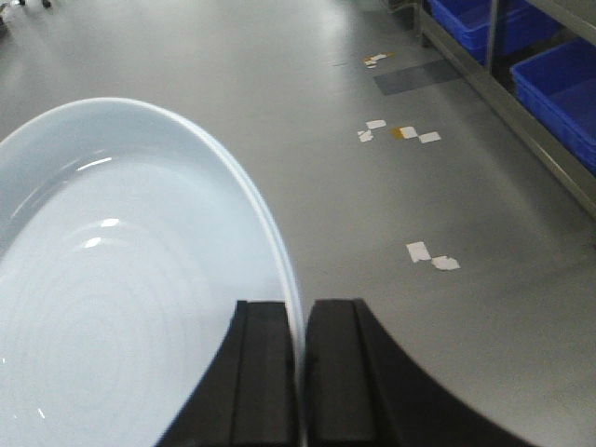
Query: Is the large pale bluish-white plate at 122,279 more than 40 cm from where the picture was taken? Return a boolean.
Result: False
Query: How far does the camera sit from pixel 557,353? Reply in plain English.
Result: Looks like 104.3 cm.
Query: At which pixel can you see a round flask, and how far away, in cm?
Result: I don't see any round flask in this image.
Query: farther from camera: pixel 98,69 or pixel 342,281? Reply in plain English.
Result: Pixel 98,69 is deeper.
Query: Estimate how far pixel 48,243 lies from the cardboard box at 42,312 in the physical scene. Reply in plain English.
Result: I can't answer that: there isn't a cardboard box in the photo.
